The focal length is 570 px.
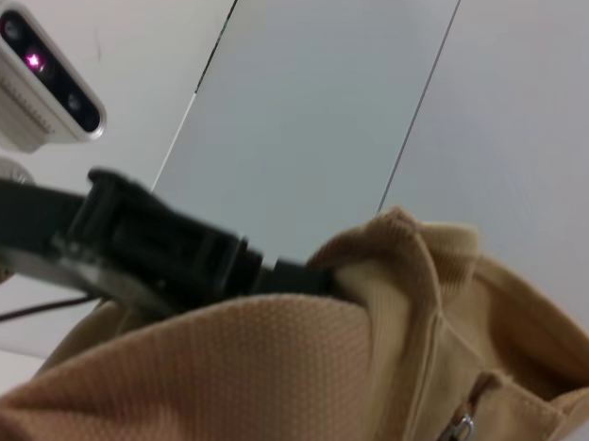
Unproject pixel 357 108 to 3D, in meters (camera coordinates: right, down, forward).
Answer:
(0.077, -0.137, 0.698)

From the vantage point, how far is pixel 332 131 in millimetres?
708

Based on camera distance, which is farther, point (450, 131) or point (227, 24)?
point (227, 24)

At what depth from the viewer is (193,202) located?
81.1 centimetres

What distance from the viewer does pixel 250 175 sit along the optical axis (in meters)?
0.766

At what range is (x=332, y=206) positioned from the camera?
0.670m

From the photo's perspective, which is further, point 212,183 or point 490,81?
point 212,183

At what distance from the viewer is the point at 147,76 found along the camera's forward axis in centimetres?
82.7

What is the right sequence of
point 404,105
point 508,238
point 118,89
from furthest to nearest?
point 118,89, point 404,105, point 508,238

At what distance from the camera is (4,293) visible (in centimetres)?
74.0

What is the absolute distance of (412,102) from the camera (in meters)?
0.656

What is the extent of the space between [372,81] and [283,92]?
0.136 m

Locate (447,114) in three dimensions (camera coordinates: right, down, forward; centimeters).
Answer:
(16.8, -11.6, 62.5)

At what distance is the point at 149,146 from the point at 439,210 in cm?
46.0

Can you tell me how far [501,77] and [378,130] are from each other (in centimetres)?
14.4

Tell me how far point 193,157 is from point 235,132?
0.081 meters

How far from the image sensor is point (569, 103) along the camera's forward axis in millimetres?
557

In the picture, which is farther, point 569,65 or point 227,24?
point 227,24

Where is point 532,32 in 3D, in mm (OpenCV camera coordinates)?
(250, -198, 603)

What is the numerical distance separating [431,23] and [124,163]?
0.461m

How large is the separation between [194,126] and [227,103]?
64 millimetres

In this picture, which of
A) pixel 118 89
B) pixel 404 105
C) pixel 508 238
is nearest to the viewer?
pixel 508 238

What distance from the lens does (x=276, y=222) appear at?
712 millimetres
